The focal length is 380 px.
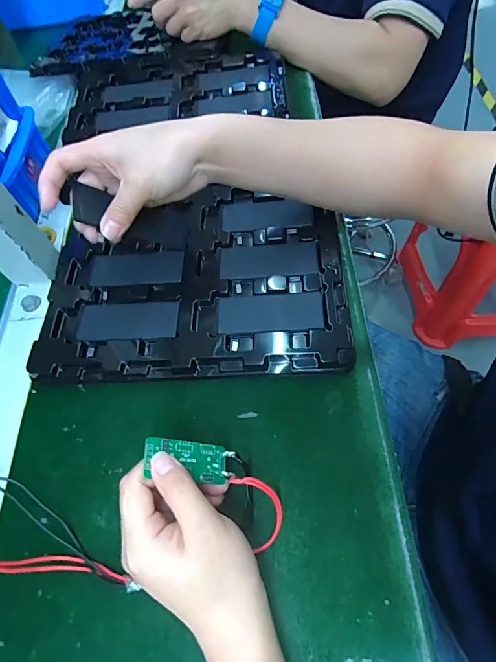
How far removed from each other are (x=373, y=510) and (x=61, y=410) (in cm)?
26.1

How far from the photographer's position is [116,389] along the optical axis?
0.33 m

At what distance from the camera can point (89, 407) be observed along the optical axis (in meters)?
0.33

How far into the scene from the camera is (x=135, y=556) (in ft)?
0.66

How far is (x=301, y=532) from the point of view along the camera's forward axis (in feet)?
0.86

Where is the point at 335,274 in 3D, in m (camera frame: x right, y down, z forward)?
(0.079, -0.050, 0.340)

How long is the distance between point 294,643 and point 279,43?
63.5cm

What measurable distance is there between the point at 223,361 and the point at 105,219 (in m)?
0.14

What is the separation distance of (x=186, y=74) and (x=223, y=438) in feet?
1.56

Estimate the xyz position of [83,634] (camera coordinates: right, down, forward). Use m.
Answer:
(-0.108, 0.200, 0.250)

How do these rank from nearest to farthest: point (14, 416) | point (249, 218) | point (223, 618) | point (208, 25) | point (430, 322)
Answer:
point (223, 618) < point (14, 416) < point (249, 218) < point (208, 25) < point (430, 322)

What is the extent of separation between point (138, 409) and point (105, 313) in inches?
3.91

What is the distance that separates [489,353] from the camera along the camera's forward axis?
1.02m

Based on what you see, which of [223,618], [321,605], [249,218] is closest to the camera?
[223,618]

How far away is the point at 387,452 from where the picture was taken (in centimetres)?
28.2

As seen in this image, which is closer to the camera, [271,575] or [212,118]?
[271,575]

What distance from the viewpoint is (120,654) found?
0.799 feet

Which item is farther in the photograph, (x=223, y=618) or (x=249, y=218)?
(x=249, y=218)

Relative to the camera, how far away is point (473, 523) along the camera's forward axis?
0.29 m

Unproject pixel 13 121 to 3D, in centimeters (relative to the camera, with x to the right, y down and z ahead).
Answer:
(-25.0, -22.3, 40.3)

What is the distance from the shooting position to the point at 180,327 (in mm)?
333

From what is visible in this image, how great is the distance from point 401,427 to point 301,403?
0.853ft

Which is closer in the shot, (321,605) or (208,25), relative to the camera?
(321,605)
